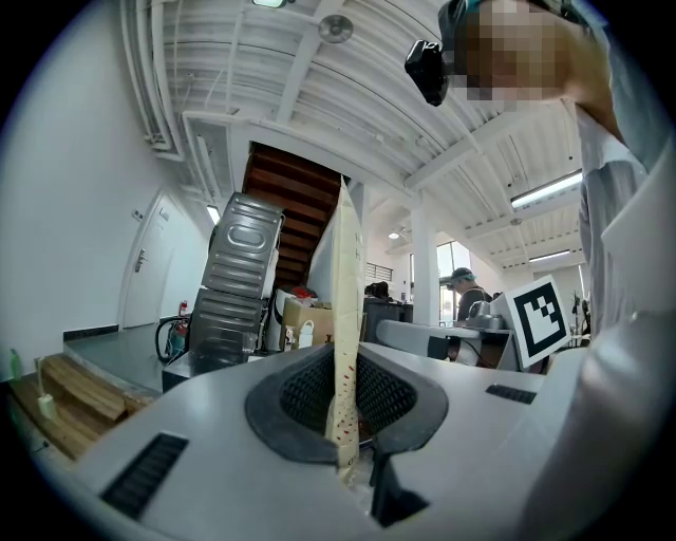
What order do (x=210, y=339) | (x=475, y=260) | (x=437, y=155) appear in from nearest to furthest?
(x=210, y=339), (x=437, y=155), (x=475, y=260)

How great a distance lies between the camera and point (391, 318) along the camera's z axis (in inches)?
70.27

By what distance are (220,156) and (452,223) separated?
12.963 ft

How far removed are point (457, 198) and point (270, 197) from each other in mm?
2816

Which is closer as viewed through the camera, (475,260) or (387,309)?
(387,309)

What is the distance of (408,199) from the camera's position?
1.978 metres

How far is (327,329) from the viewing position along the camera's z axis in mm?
1080

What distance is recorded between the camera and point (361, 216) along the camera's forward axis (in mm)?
1746

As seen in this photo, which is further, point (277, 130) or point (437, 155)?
point (437, 155)

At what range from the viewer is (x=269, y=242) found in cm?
126.3

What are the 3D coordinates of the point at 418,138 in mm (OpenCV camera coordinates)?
(863, -1388, 1361)

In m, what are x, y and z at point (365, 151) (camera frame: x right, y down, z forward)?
(0.308, -1.347, 1.632)

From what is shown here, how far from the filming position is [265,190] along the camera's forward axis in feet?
6.350

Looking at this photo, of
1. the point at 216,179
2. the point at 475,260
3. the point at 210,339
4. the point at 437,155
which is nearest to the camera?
the point at 210,339

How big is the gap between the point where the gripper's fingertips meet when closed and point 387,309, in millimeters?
1791

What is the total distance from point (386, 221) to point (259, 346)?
341.1 cm

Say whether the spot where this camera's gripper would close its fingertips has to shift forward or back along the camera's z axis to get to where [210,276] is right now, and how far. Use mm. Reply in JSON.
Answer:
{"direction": "forward", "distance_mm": 888}

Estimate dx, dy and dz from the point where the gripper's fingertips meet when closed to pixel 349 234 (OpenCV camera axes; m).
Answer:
(-0.002, -0.074, -0.005)

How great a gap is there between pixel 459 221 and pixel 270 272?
333.8cm

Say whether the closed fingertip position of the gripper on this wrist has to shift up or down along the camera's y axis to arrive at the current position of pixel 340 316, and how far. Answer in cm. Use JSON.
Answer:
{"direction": "up", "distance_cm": 2.4}

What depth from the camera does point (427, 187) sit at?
2030 mm

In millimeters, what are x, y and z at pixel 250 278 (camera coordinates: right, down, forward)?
(-694, 100, 1145)

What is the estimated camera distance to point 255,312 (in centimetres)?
111.7

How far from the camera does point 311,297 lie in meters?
1.336

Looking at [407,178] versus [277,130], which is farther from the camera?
[407,178]

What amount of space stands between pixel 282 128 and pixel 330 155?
561 millimetres

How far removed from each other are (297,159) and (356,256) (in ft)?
7.084
